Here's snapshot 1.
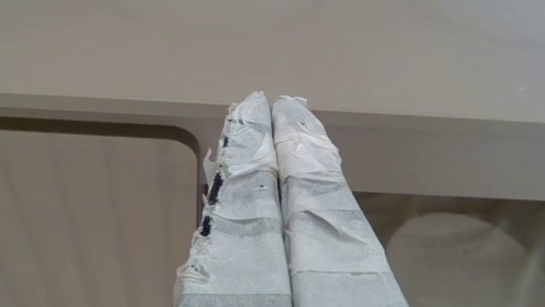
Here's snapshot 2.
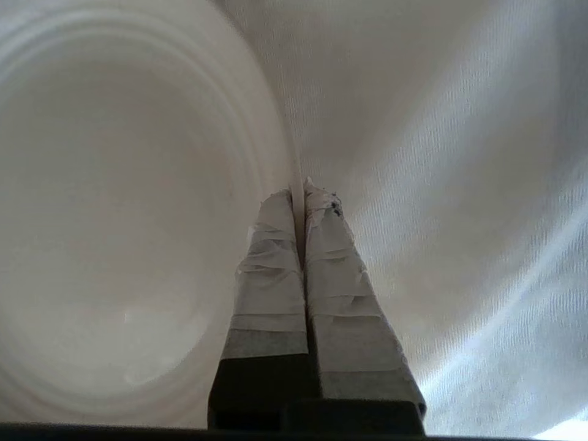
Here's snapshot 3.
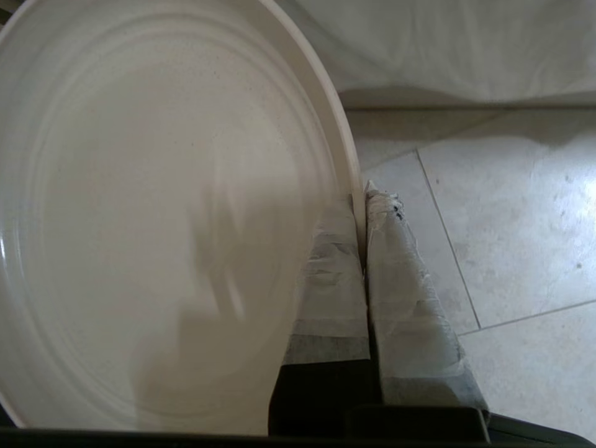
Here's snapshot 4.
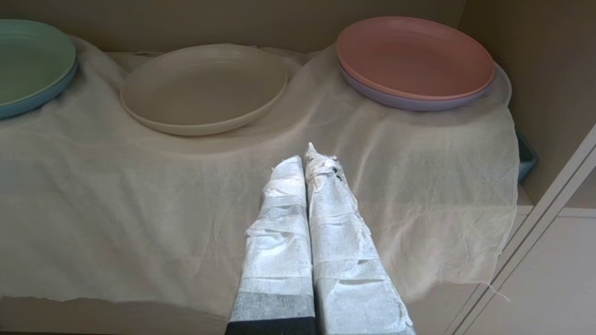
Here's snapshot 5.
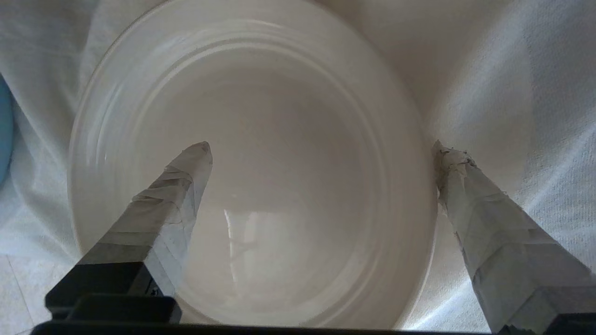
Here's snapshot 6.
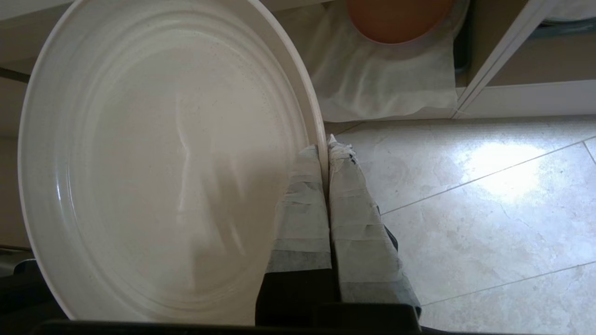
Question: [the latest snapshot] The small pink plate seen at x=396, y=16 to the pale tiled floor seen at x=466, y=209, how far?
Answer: 66.6 cm

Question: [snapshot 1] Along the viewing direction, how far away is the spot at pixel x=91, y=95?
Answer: 37.4 cm

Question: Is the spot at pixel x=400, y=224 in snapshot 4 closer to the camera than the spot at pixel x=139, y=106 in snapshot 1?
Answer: No

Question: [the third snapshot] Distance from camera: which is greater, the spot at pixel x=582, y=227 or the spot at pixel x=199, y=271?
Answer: The spot at pixel x=582, y=227

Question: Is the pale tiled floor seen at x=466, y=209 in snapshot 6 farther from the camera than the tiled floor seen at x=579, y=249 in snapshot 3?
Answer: Yes

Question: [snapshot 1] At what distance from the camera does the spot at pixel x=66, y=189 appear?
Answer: 44.1 cm

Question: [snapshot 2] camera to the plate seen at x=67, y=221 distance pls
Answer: 17.3 cm

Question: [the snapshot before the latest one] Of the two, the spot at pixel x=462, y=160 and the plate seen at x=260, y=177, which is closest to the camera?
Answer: The spot at pixel x=462, y=160

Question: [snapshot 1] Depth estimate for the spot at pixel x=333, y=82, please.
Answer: 41.6 cm

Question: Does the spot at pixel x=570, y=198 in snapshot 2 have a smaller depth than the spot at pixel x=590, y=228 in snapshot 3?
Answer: Yes

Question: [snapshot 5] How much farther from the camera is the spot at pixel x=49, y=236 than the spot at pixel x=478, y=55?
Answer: 9.9 cm

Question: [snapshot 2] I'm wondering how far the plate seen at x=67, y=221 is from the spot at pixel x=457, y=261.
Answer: 16.2 cm

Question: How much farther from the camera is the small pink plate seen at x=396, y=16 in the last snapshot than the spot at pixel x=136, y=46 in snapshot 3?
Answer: 40.1 cm

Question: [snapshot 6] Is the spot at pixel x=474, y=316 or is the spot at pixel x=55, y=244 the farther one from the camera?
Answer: The spot at pixel x=474, y=316

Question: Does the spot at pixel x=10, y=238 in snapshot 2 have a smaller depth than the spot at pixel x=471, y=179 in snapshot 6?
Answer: Yes

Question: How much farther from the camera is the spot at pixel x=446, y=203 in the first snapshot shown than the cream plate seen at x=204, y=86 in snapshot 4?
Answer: 43.0 cm

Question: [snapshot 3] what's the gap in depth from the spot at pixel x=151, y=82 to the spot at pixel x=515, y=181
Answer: 45.3 cm

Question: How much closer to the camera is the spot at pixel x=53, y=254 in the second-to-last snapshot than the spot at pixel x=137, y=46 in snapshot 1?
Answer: 19.9 cm

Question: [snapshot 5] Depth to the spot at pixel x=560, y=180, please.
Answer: 11.9 cm

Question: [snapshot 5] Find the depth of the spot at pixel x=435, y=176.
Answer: 11.7 cm

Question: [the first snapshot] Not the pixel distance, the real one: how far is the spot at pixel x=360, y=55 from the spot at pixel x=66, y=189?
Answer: 28.0 cm

